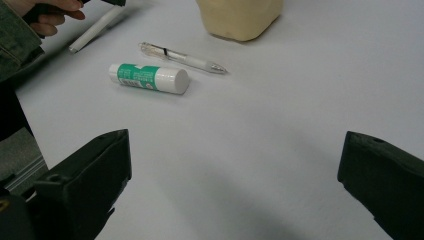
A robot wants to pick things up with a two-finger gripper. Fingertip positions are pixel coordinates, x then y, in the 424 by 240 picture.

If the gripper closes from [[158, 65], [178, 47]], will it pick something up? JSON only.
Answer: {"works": true}

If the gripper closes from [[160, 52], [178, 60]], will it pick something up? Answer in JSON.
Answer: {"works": false, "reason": "too_narrow"}

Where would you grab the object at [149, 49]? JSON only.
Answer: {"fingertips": [[160, 72], [186, 44]]}

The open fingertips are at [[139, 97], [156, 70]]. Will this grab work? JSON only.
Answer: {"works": true}

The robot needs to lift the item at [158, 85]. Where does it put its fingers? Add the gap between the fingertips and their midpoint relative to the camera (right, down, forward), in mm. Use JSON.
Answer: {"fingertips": [[131, 103], [159, 64]], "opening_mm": 61, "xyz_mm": [-75, -42, 250]}

